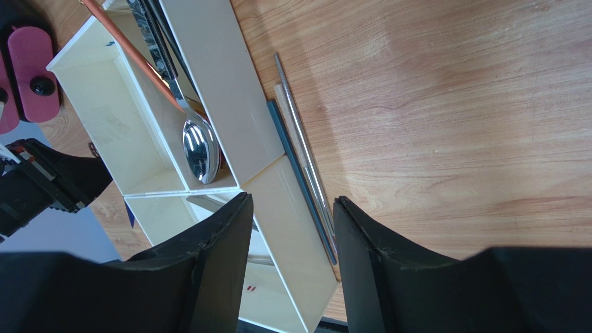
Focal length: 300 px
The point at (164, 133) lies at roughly 11 inches from the camera.
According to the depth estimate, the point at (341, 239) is 5 inches from the camera.
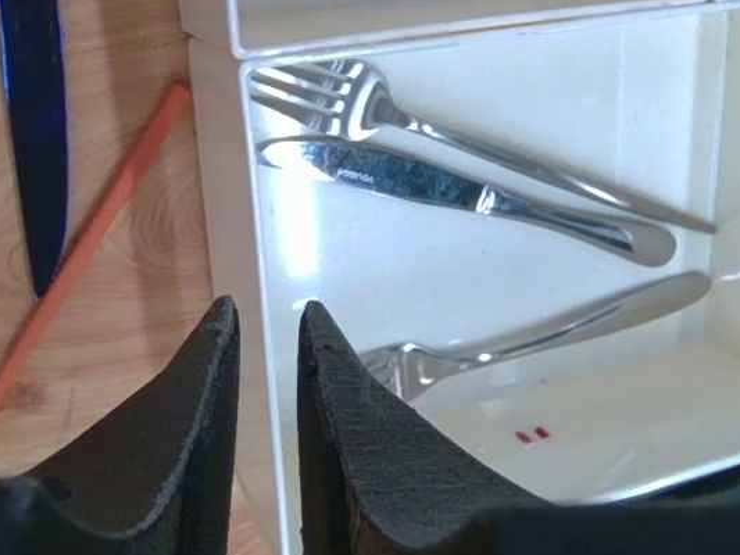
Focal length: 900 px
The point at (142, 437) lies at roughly 3 inches from the camera.
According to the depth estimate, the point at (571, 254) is 15 inches from the camera.
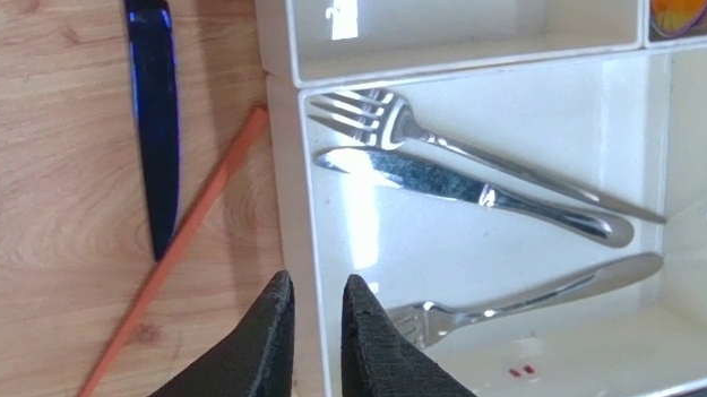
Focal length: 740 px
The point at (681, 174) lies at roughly 16 inches from the camera.
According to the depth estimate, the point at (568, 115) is 15 inches from the camera.
